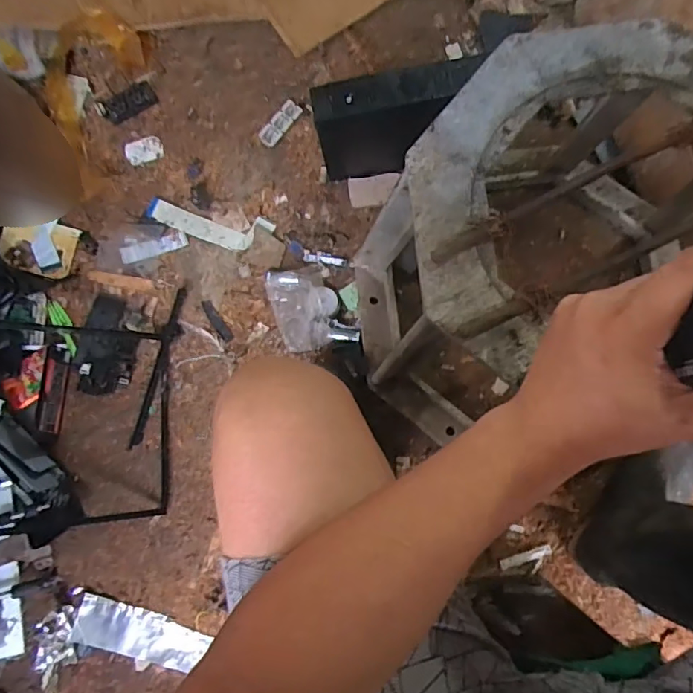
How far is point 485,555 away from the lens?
0.778 m

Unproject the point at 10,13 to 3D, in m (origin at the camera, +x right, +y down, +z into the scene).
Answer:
(-0.540, -0.534, 0.846)

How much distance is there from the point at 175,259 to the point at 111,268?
4.12 inches

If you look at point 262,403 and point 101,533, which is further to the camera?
point 101,533

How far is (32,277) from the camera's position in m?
0.824

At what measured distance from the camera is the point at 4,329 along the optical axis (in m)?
0.765

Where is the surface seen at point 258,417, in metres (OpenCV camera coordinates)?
(-0.056, 0.045, 0.334)

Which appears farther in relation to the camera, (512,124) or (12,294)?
(12,294)

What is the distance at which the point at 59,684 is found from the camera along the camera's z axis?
75.4 centimetres

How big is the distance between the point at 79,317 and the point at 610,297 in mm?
814

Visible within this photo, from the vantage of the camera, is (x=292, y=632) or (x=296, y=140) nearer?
(x=292, y=632)

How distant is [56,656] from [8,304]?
1.694 ft

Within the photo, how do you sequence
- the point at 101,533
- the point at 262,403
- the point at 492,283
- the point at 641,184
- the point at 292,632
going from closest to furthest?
the point at 292,632 < the point at 262,403 < the point at 492,283 < the point at 101,533 < the point at 641,184

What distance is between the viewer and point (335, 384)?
0.364 metres

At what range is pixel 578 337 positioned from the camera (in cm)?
26.0

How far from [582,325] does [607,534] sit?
529 mm

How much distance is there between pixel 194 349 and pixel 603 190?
27.65 inches

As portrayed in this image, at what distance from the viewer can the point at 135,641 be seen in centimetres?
76.9

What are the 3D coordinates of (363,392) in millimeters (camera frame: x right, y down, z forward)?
(27, 72, 820)

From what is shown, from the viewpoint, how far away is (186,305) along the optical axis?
33.34 inches

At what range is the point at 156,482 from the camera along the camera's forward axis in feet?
2.657

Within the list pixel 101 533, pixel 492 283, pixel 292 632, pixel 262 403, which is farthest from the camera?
pixel 101 533

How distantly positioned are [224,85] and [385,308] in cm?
49.0
